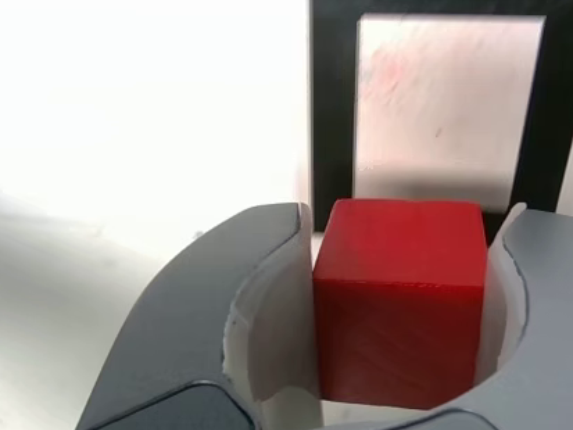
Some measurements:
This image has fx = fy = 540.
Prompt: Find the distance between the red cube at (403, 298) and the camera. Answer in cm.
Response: 11.7 centimeters, roughly.

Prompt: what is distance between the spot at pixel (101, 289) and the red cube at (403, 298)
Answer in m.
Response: roughly 0.202 meters

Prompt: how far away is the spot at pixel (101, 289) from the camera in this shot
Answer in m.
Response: It's 0.279 meters away.

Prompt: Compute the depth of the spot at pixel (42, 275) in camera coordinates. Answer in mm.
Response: Roughly 283 millimeters.

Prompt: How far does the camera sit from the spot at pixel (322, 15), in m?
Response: I'd say 0.198 meters.

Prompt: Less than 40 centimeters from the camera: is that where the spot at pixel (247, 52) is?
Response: Yes.

